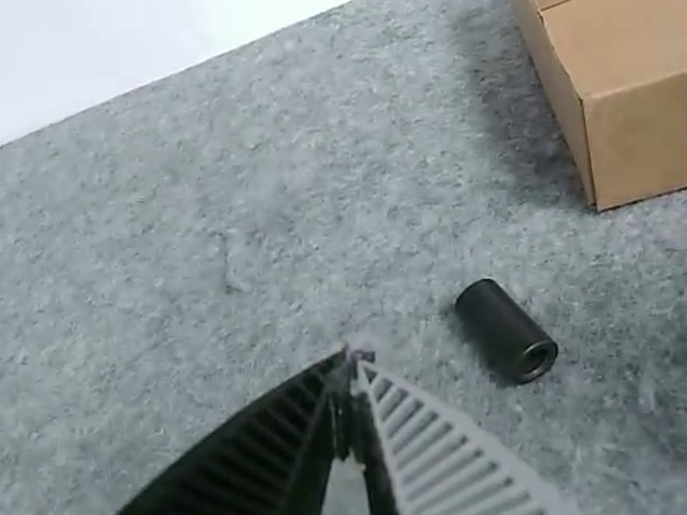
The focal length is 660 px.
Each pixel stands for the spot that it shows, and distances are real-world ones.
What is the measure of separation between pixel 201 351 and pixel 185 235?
0.076m

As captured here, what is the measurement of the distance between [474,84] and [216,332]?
0.544 feet

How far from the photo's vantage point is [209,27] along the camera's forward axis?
42.8 centimetres

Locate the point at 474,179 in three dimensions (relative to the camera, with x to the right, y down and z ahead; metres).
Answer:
(0.054, -0.032, 0.271)

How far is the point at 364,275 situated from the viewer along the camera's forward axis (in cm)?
26.0

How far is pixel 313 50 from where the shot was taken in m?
0.394

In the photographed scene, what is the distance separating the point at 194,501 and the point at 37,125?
436mm

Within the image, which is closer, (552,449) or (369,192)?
(552,449)

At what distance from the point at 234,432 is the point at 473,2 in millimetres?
319

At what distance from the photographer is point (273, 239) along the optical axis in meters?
0.296

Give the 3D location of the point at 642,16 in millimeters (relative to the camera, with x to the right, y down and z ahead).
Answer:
(135, -109, 295)

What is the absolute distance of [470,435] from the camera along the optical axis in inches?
4.06

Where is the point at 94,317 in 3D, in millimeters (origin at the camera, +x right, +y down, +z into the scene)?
(-112, 27, 308)

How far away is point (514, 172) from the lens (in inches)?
10.48

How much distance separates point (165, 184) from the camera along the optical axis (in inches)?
14.18

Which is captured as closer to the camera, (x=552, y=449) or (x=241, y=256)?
(x=552, y=449)

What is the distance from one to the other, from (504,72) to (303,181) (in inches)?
4.26

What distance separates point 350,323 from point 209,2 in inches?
10.35

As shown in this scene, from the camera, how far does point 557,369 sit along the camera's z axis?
202 mm

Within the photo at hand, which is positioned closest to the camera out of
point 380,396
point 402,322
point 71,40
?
point 380,396

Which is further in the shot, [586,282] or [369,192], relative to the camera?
[369,192]

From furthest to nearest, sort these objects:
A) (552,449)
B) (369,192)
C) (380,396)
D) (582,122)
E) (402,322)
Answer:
1. (369,192)
2. (402,322)
3. (582,122)
4. (552,449)
5. (380,396)

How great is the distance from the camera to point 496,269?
23.7 cm
